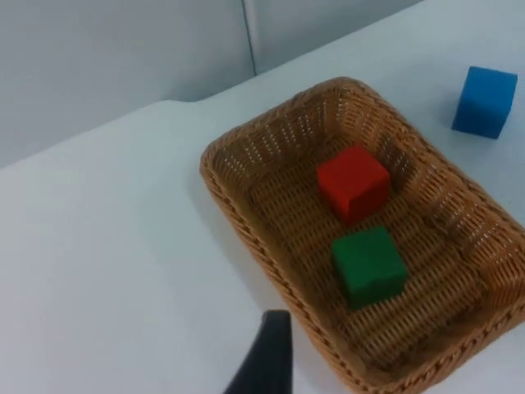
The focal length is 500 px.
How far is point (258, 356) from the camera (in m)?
0.091
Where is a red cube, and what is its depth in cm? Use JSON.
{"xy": [354, 180], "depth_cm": 46.1}
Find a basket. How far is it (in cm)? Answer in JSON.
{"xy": [460, 244], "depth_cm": 46.4}
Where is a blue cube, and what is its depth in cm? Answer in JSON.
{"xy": [487, 94], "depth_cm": 51.1}
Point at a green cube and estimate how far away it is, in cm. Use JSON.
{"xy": [371, 268], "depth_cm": 41.4}
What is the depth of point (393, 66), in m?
0.611
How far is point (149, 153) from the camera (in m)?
0.583
